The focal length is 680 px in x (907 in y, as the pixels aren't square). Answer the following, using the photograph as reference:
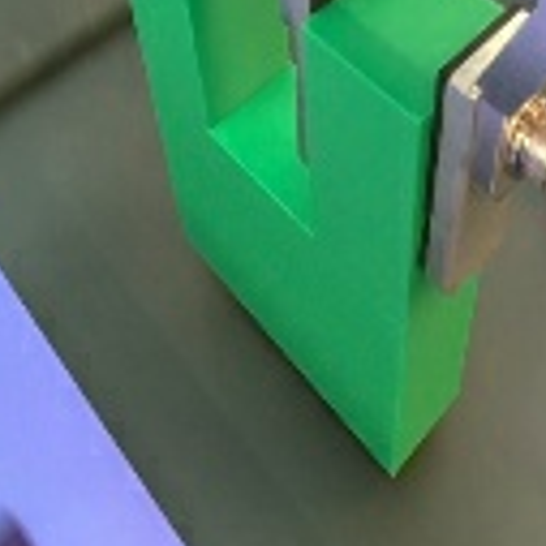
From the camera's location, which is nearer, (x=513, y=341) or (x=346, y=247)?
(x=346, y=247)

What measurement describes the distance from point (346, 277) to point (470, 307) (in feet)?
0.124

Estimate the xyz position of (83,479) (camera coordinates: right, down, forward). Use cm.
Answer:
(-4.1, 3.4, 15.3)

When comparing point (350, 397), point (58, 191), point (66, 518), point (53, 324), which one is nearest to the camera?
point (66, 518)

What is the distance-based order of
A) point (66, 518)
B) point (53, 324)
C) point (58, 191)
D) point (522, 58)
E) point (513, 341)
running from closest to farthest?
point (522, 58) → point (66, 518) → point (513, 341) → point (53, 324) → point (58, 191)

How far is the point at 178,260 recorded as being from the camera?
10.07 inches

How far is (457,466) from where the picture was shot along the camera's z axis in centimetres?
20.1

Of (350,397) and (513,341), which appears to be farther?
(513,341)

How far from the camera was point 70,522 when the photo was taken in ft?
0.486

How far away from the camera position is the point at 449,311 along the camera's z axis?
0.565 ft

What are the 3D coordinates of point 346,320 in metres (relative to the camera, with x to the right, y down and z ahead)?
(0.020, 0.010, 0.182)

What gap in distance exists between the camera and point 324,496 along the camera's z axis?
20.2 cm

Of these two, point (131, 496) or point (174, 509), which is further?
point (174, 509)

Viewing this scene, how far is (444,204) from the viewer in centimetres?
13.3

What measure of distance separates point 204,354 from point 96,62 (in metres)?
0.140

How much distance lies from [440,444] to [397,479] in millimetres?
16

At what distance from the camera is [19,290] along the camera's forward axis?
0.257 metres

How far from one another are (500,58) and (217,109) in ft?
0.322

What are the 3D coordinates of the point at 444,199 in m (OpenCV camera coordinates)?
(0.034, -0.011, 0.133)

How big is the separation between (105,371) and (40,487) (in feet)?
0.268

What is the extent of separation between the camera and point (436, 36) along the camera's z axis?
13.7 centimetres

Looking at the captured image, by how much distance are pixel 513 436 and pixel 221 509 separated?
0.092 metres

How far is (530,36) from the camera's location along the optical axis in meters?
0.108
